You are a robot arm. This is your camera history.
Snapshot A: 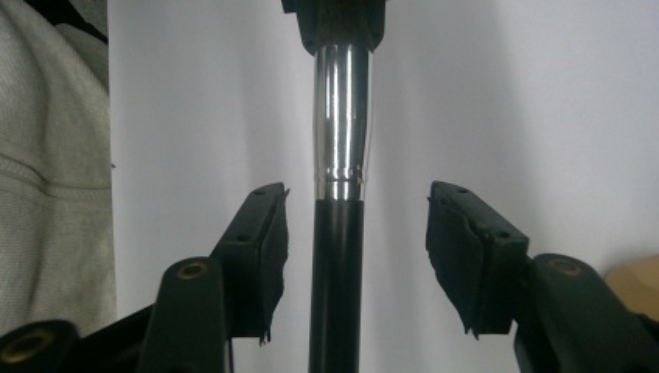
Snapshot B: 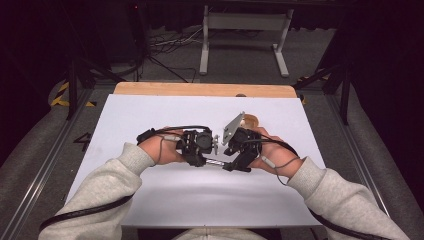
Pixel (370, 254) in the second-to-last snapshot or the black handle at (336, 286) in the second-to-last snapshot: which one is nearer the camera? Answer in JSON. {"result": "black handle at (336, 286) in the second-to-last snapshot"}
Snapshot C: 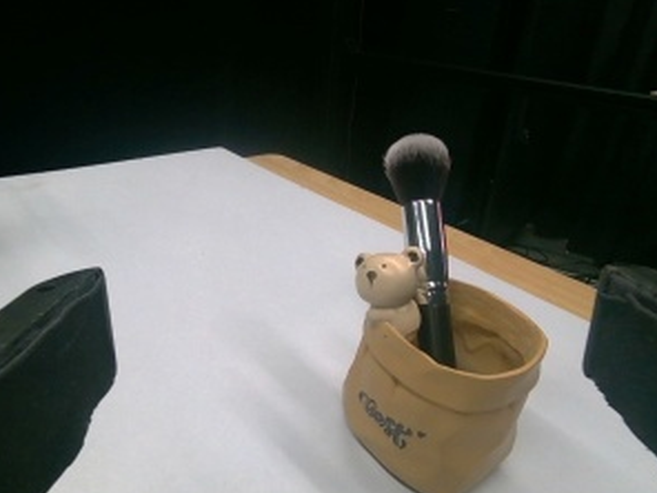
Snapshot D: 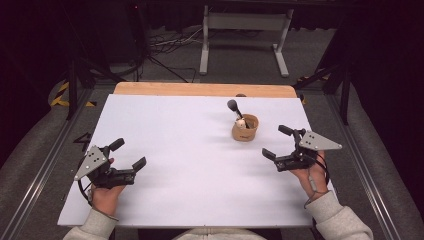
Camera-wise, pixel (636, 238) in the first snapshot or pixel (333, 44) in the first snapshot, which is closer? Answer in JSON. {"result": "pixel (333, 44) in the first snapshot"}
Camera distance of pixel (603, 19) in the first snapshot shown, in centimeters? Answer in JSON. {"result_cm": 21.7}
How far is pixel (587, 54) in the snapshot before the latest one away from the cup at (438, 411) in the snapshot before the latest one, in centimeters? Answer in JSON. {"result_cm": 165.2}
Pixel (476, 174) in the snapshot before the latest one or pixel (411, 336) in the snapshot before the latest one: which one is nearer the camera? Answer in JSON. {"result": "pixel (411, 336) in the snapshot before the latest one"}
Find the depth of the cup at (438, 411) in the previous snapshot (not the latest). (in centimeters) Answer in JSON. {"result_cm": 19.9}
